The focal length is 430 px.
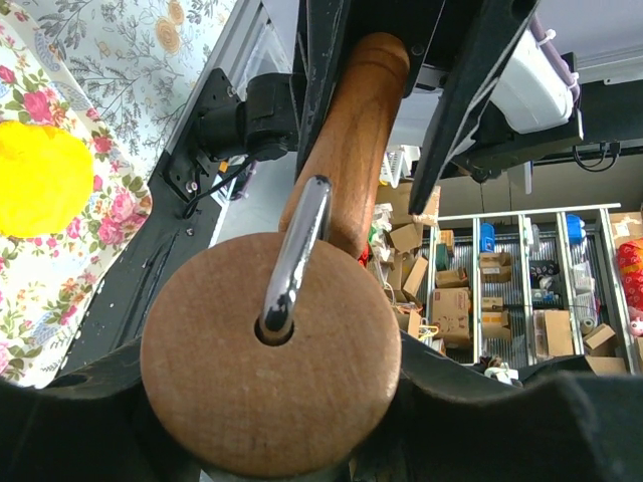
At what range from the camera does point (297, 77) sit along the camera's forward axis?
0.213 m

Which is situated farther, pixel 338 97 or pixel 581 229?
pixel 581 229

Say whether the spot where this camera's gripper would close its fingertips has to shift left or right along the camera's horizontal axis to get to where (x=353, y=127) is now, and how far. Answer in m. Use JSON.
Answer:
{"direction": "right", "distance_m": 0.024}

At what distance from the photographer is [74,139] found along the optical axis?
354 mm

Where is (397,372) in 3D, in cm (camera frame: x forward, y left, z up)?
(6.6, -1.1, -2.0)

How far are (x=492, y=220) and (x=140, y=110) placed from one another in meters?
4.167

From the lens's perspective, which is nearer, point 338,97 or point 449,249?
point 338,97

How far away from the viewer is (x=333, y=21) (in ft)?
0.525

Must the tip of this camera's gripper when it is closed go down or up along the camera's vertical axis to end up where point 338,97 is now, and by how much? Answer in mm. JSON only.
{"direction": "up", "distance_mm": 75}

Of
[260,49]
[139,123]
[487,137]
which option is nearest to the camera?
[139,123]

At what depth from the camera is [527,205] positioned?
421.5 cm

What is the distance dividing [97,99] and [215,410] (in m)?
0.426

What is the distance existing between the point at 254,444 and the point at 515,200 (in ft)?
15.015

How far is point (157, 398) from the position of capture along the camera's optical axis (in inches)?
2.60

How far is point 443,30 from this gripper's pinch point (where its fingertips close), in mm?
143

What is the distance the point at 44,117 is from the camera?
1.130 feet

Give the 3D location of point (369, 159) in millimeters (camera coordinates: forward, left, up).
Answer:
(144, -15, 27)

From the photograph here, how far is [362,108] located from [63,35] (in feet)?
1.154

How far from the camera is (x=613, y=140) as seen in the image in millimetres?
827

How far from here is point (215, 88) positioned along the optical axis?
1.851 feet

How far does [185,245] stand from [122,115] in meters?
0.158

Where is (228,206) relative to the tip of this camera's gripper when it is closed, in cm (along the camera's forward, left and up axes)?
(44.0, 11.5, 6.8)

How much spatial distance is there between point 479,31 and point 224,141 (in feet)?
1.302

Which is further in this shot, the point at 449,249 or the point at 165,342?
the point at 449,249

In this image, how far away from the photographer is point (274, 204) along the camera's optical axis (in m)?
0.711

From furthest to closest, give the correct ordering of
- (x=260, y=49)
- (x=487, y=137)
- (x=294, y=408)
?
(x=260, y=49) → (x=487, y=137) → (x=294, y=408)

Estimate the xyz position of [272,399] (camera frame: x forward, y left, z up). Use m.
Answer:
(0.060, 0.007, -0.022)
